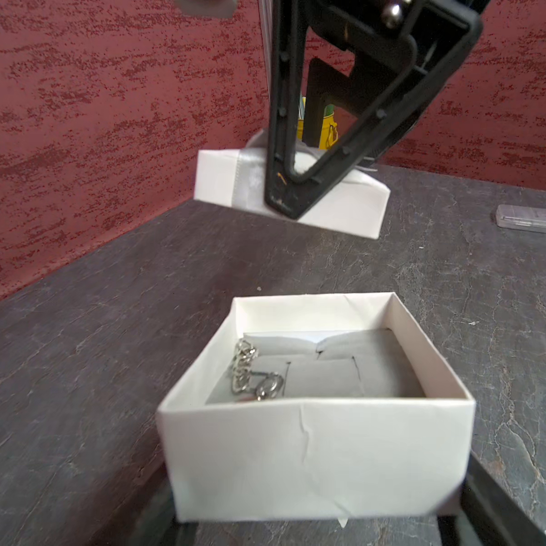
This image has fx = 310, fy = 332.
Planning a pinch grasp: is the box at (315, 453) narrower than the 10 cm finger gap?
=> Yep
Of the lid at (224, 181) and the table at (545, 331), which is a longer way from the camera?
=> The table
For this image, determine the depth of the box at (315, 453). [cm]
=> 7.0 cm
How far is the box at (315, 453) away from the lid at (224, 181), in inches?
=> 4.0 in
